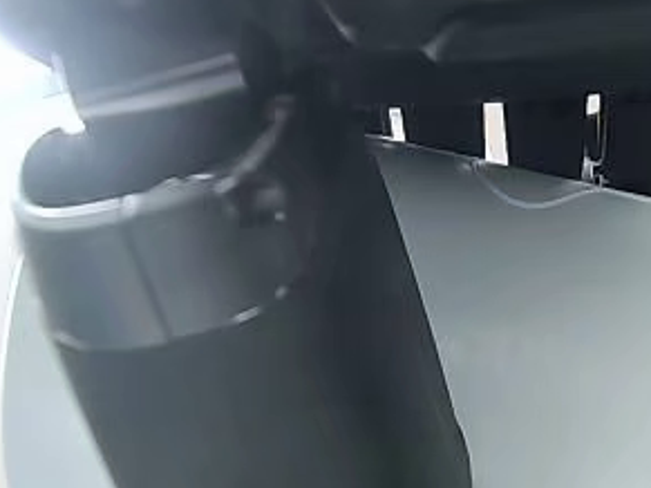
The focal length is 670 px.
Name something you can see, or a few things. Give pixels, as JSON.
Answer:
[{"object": "mug", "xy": [600, 401]}]

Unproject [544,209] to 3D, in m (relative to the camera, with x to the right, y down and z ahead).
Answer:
(0.032, -0.005, 0.095)

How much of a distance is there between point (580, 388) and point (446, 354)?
2.0 centimetres

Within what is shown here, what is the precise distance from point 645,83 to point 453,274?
1.37 inches

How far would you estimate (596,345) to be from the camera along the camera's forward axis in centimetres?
8.9

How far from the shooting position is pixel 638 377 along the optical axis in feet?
0.293

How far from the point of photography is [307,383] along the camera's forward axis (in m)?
0.061

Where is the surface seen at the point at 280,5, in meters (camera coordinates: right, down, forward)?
(-0.003, -0.018, 0.055)

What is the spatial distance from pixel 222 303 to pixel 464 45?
0.096 ft

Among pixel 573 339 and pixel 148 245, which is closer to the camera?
pixel 148 245

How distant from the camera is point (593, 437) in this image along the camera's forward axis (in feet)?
0.292

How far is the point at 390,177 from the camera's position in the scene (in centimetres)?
10.1

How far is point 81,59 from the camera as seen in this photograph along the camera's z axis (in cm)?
6.0

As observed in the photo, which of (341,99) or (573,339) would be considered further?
(573,339)

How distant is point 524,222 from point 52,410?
0.072 m

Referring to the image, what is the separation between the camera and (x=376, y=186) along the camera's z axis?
70 millimetres

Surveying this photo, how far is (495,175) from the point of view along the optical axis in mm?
99
